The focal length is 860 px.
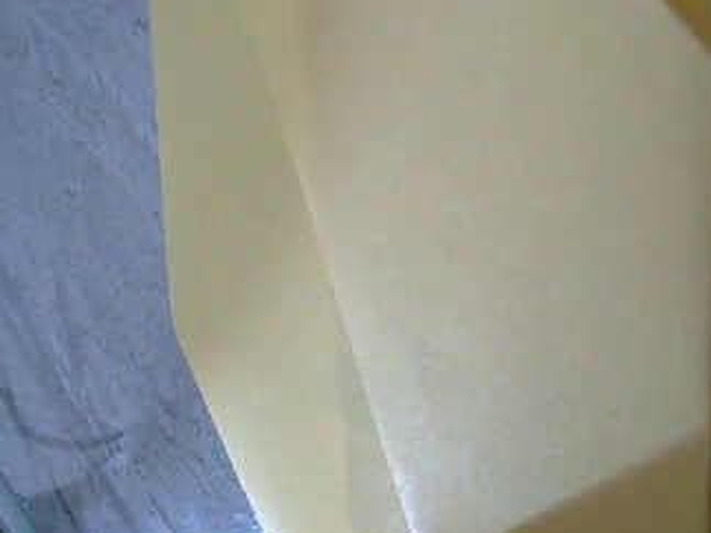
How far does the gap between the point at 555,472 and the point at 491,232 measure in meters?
0.021

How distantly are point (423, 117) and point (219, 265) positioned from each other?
0.169 ft

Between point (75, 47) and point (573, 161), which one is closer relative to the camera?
point (573, 161)

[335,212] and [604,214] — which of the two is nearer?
[604,214]

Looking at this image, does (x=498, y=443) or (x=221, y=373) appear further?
(x=221, y=373)

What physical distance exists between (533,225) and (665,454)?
20mm

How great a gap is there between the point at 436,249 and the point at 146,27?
6.6 cm

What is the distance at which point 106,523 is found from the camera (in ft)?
0.653

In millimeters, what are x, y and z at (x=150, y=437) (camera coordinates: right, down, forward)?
(-38, 32, 161)

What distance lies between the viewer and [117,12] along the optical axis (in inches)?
5.17

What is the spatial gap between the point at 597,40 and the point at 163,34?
73mm

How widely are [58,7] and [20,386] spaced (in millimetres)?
126

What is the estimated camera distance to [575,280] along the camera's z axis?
0.218 feet

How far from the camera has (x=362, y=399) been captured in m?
0.097

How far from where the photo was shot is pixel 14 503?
0.978ft

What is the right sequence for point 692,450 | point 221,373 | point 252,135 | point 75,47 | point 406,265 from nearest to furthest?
point 692,450 → point 406,265 → point 252,135 → point 221,373 → point 75,47

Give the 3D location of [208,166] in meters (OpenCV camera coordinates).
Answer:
(-0.020, -0.013, 0.116)

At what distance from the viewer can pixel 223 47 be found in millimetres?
106

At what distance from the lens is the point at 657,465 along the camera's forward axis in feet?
0.207

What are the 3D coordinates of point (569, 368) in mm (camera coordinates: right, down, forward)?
(17, 8, 69)

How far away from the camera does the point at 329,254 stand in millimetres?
96

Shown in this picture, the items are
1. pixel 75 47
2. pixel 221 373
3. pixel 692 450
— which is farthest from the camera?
pixel 75 47

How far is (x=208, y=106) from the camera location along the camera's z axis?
0.113 metres
